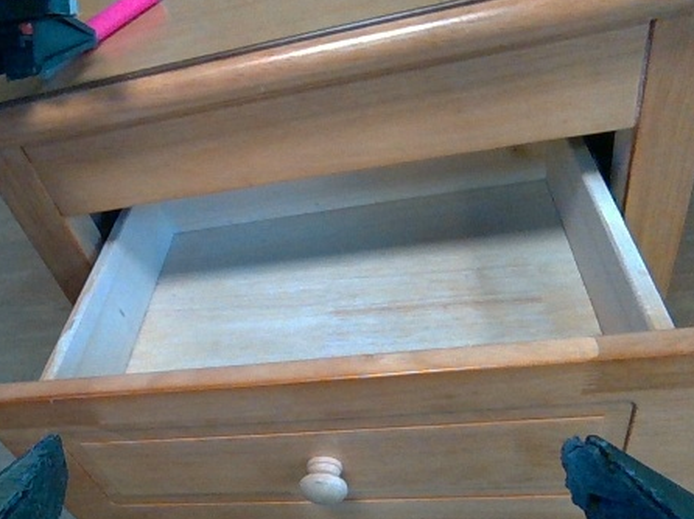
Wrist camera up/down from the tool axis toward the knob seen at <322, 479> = down
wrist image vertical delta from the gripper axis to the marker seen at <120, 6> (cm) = up by 3.8
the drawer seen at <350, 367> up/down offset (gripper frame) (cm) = down by 9.2
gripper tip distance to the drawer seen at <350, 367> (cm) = 18.3
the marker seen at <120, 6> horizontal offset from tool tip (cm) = left by 10.9
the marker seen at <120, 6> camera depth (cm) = 44.6
